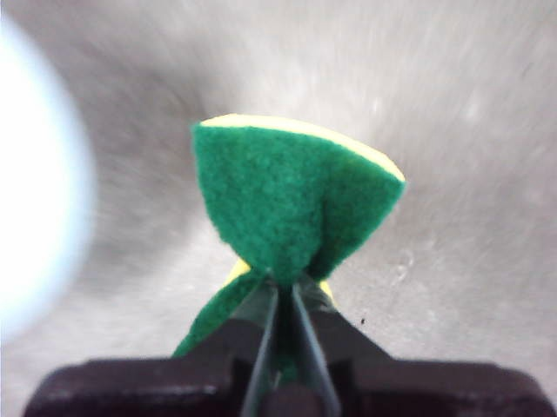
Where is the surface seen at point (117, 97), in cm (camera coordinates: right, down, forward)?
(-13.1, -8.6, 30.7)

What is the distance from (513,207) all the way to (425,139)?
8.0cm

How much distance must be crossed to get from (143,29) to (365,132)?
19.6cm

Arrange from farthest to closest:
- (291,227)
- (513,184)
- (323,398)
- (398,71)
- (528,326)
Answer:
(398,71) > (513,184) > (528,326) > (291,227) > (323,398)

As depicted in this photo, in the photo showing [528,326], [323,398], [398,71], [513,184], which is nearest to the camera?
[323,398]

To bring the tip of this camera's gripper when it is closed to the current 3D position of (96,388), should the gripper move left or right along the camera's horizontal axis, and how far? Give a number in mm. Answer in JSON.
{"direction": "left", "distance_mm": 25}

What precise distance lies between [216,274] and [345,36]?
21.5cm

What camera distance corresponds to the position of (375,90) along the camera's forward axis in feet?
1.02

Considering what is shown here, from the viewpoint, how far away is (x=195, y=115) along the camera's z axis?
30.6cm

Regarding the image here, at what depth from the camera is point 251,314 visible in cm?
9.9

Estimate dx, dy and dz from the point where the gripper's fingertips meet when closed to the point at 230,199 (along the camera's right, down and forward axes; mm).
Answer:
(-19, -29, 1)

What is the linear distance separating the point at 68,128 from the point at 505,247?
1.100 ft

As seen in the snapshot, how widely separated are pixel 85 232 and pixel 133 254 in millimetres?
38

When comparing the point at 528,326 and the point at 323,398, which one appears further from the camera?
the point at 528,326

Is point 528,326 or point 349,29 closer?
point 528,326

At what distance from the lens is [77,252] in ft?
0.95

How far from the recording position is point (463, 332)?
0.27 metres

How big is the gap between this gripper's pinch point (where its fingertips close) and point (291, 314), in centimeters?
2.1

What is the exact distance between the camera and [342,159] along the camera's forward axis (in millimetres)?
135

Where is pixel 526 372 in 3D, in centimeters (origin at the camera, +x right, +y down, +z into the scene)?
(16.3, 11.2, 26.5)

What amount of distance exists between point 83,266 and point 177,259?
0.07 meters

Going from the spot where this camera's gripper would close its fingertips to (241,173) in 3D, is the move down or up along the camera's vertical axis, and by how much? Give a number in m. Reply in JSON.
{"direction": "up", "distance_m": 0.038}

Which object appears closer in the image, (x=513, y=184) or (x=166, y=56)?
(x=513, y=184)

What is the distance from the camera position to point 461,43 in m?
0.32

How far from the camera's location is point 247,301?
0.11 metres

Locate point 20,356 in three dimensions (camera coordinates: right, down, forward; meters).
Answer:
(-0.188, 0.106, 0.279)

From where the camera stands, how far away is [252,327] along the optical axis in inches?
3.61
